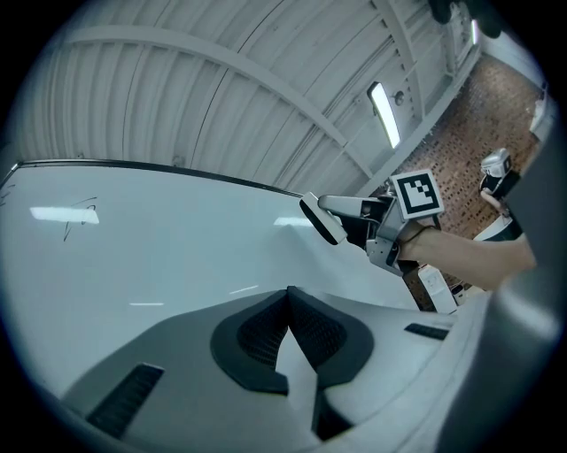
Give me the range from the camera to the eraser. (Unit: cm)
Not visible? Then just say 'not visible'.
Roughly 23.1 cm
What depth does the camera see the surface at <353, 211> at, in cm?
Roughly 18.9 cm
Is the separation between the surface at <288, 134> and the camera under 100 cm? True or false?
False
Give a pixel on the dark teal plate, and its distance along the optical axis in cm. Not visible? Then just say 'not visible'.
not visible
